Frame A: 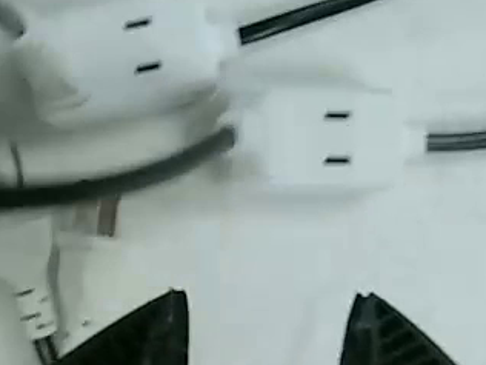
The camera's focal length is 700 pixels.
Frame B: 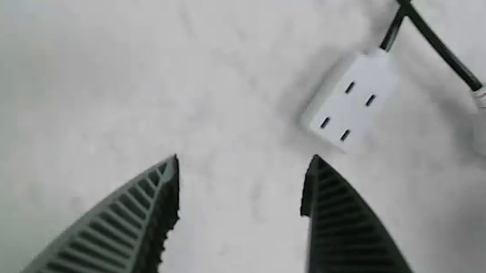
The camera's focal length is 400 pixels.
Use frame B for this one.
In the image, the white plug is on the right.
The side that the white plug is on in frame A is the left.
